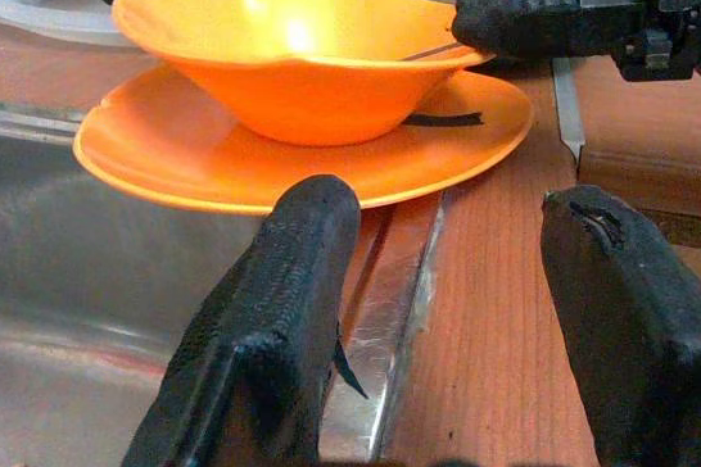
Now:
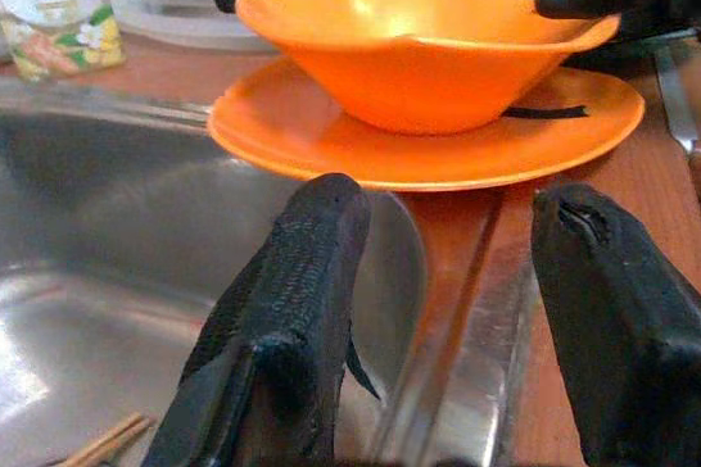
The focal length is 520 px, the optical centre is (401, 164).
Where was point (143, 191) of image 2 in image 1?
[12, 209]
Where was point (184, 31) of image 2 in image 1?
[63, 26]
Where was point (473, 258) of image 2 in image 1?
[360, 281]
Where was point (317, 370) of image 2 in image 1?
on the gripper
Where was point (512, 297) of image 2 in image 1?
[397, 322]
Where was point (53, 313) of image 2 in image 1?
out of view
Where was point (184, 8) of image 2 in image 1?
out of view
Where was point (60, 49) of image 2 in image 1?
out of view
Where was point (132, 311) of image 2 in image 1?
[7, 338]
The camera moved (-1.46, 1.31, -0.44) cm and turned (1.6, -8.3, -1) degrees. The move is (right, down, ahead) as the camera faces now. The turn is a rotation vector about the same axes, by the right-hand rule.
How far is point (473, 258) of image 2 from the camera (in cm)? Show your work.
Match in image 1: (360, 281)
Lens distortion: small
Without the rotation = (360, 281) rotated by (-1.6, 8.3, 1) degrees = (433, 296)
Shift in x = 433 - 473 = -40 px
Pixels from centre = 433 - 401 = 32 px
Depth = (focal length × move right - pixels from centre × move ahead) / shift = (520 × (-1.46) - 32 × (-0.44)) / (-40) = (-759.2 - (-14.08)) / (-40) = -745.12 / (-40) = 18.6 cm
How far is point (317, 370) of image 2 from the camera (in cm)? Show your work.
Match in image 1: it moves with the camera, so can't triangulate
Estimated depth ≈ 6.3 cm
